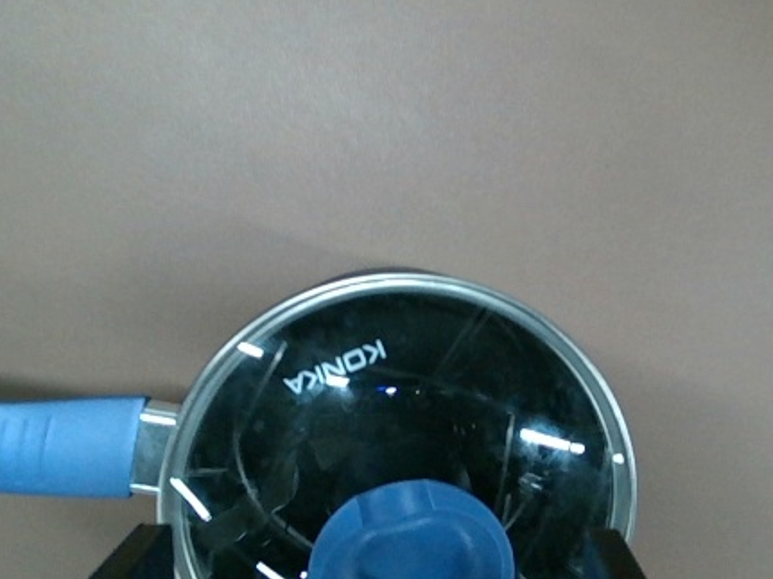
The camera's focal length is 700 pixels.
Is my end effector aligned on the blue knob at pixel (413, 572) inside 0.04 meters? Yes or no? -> Yes
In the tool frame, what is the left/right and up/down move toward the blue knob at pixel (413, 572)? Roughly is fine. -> Right: 1 centimeter, down: 3 centimeters
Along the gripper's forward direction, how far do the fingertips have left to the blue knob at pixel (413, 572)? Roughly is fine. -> 4 centimeters
